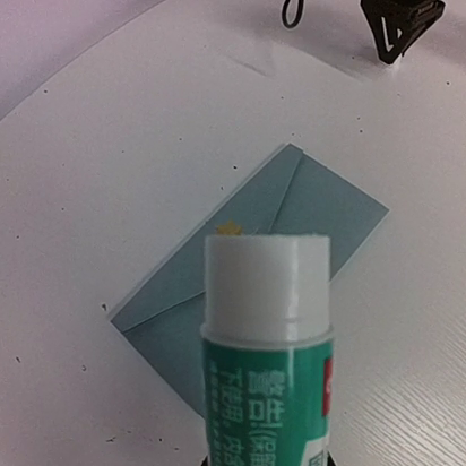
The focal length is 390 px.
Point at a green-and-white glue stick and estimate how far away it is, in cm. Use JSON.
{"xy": [266, 329], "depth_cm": 4.6}
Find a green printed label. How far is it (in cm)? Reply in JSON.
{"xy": [266, 397], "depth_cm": 4.7}
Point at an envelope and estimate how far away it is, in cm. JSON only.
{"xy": [294, 196], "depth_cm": 32.2}
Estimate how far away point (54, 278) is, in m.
0.31
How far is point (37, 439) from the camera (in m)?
0.26
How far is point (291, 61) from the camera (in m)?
0.39
